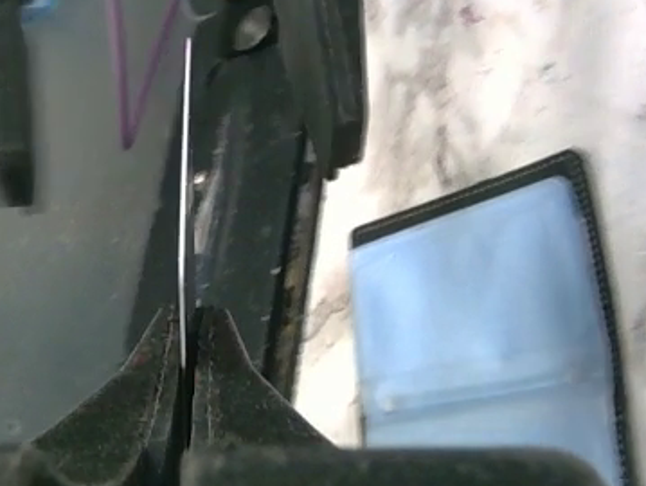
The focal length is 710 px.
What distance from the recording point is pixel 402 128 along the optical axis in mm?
335

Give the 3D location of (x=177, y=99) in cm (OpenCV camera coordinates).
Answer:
(-10.3, -10.1, 48.9)

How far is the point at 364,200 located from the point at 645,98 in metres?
0.124

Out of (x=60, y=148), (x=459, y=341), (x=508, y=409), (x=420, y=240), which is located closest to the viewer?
(x=508, y=409)

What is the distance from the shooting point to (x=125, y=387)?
0.097 m

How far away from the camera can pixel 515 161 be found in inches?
11.32

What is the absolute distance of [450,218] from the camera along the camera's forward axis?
0.298 metres

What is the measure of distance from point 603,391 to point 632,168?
0.077 metres

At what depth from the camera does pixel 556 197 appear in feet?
0.877

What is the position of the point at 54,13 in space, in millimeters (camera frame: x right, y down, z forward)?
(-302, -259, 760)

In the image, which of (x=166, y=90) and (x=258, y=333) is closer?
(x=258, y=333)

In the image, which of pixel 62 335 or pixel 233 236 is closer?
pixel 233 236

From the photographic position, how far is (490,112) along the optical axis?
0.996 feet

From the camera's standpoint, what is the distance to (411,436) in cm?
27.6

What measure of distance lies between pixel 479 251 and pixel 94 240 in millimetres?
322

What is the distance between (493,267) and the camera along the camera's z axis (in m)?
0.271

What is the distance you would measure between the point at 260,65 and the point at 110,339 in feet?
0.652

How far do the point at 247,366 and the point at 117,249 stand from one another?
1.285 feet

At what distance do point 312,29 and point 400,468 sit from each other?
10.5cm

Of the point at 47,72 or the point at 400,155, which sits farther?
the point at 47,72

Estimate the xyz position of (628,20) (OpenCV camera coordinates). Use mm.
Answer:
(112, -82, 274)

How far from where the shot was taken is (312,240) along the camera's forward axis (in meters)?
0.355

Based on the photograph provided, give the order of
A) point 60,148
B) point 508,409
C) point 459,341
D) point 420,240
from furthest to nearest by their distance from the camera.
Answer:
point 60,148 > point 420,240 > point 459,341 > point 508,409
